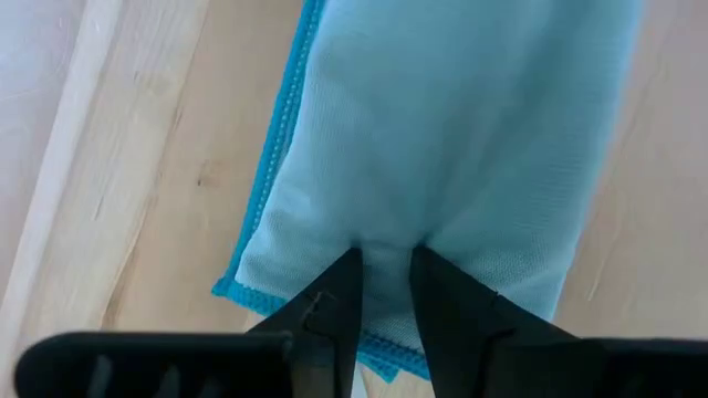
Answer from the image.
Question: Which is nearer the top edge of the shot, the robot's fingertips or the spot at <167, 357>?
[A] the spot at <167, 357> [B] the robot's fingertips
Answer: B

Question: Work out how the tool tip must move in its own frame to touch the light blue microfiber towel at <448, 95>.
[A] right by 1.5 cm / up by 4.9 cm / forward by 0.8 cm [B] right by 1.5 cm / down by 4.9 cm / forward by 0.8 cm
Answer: A

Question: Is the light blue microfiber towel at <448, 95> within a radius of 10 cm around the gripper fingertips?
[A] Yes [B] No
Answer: A

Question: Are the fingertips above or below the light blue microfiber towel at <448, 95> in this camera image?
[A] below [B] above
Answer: A

